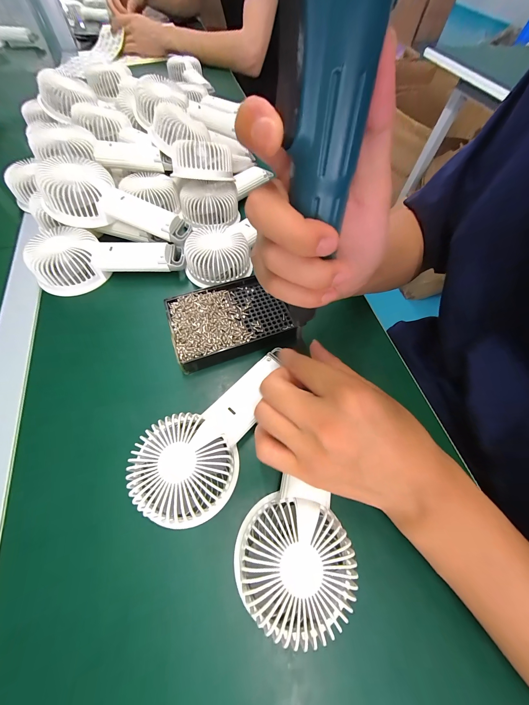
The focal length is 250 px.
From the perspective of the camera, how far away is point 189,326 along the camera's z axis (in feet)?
0.886

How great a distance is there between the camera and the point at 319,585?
16.2cm

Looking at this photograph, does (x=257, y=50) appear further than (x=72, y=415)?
Yes

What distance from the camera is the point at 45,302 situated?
302 mm

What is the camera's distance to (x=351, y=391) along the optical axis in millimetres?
148

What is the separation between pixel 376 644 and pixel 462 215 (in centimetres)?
51.0

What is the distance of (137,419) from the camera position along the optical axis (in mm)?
257

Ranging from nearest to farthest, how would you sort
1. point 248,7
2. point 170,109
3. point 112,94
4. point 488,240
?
point 488,240, point 170,109, point 112,94, point 248,7

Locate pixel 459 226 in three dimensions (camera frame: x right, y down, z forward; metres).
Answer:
(0.199, -0.129, 0.255)

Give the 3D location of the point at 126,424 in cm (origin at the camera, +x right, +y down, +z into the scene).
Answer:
(-14.0, 7.3, 25.4)

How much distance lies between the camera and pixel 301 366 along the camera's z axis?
18.3cm

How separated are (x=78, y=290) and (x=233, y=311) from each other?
19.6 cm

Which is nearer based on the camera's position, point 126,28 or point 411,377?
point 411,377

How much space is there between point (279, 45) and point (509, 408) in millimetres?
990

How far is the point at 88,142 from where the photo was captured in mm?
336

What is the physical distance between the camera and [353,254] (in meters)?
0.164

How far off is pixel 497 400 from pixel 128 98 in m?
0.669

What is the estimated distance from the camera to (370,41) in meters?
0.095

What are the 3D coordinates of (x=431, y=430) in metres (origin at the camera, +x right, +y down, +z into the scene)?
(0.166, 0.077, 0.249)

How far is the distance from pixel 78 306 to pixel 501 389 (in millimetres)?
467

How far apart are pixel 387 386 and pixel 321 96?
264 millimetres

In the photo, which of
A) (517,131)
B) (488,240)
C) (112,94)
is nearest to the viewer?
(517,131)

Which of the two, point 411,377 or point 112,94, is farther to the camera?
point 112,94
